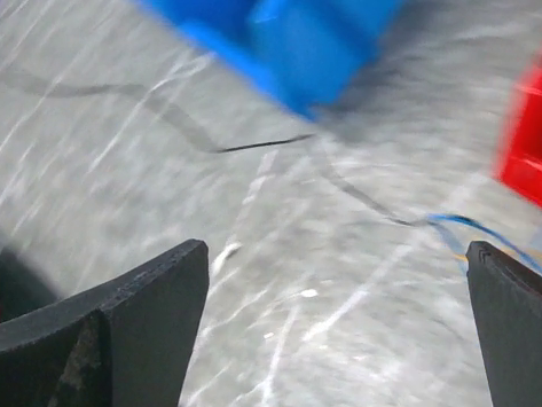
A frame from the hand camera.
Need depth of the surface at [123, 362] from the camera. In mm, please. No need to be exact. 102 millimeters.
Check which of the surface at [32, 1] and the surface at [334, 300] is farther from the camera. The surface at [32, 1].
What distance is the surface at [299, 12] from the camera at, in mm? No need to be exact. 286 millimeters.
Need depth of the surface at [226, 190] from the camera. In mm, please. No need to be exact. 420 millimeters.
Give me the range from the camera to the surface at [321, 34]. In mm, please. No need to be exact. 314 millimeters.
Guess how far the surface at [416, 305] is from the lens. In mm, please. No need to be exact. 311 millimeters.
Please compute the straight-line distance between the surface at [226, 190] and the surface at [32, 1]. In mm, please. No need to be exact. 416 millimeters.
